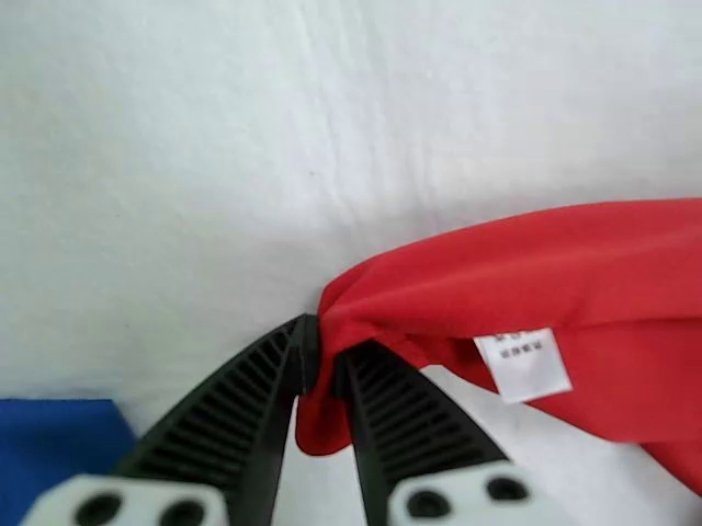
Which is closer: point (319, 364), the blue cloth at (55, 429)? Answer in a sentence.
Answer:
Comparing point (319, 364) with the blue cloth at (55, 429), the nearer to the camera is point (319, 364).
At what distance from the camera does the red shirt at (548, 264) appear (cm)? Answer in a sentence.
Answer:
The red shirt at (548, 264) has a depth from the camera of 12.3 cm.
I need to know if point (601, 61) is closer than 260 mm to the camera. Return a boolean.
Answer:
True
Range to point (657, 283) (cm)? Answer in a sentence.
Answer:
Point (657, 283) lies at roughly 12.5 cm from the camera.
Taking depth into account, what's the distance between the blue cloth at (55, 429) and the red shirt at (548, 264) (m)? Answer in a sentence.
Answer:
As the crow flies, the blue cloth at (55, 429) to the red shirt at (548, 264) is 0.158 m.
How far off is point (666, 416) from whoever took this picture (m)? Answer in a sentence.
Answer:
Point (666, 416) appears at a camera distance of 0.136 m.
